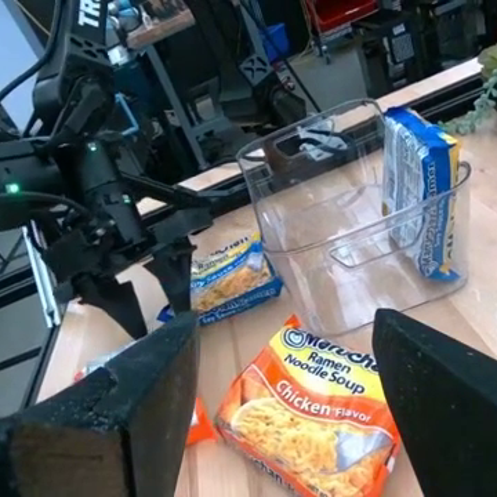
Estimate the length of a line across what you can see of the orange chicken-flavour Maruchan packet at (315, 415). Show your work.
Actual size ≈ 12.2 cm
Edges: (238, 376), (395, 455)
Apparent size = √((395 - 238)² + (455 - 376)²) = 176 px
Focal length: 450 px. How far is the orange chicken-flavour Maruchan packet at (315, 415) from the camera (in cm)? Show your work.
Distance from the camera = focal length × actual size / apparent size = 450 × 12.2 / 176 = 31.2 cm
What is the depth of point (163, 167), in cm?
299.7
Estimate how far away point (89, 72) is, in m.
0.41
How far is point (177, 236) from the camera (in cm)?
39.0
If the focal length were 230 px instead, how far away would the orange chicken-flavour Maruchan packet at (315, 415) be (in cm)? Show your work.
Distance from the camera = focal length × actual size / apparent size = 230 × 12.2 / 176 = 15.9 cm
